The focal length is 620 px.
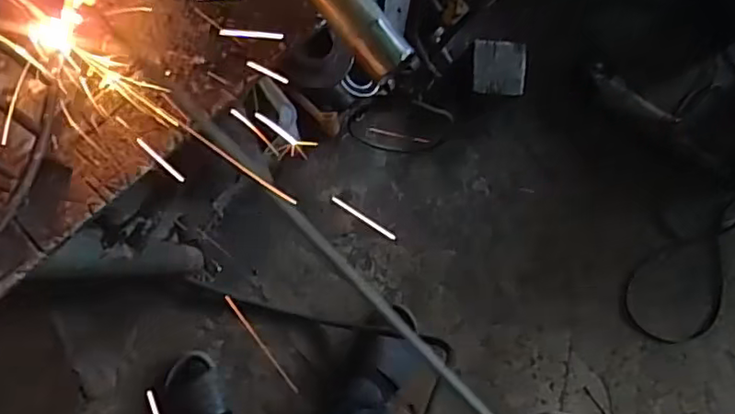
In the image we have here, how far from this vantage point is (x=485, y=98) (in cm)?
112.2

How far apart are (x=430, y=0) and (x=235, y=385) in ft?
2.604

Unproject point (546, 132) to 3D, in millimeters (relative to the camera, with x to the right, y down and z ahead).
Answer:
(352, -145, 1207)

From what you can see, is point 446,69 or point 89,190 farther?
point 446,69

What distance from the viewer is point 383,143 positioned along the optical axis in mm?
1186

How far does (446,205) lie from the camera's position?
47.55 inches

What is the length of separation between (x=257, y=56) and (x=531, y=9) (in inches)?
43.27

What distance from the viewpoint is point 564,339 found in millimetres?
1207

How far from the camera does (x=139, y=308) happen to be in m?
1.135

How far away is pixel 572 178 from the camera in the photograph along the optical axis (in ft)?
3.889

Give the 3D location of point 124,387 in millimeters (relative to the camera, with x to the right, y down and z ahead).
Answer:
(-446, 332, 1133)

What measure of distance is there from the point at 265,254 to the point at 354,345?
9.43 inches

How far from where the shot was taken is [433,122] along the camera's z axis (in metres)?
1.159

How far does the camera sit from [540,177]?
1.210m

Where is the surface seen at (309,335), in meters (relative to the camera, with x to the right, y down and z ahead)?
(-0.110, 0.243, 1.168)

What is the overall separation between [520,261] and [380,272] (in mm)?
278

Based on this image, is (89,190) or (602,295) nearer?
(89,190)

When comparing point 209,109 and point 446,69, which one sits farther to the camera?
point 446,69

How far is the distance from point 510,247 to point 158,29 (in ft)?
3.305

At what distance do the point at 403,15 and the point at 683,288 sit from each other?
0.740 m

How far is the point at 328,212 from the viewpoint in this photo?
1.193m
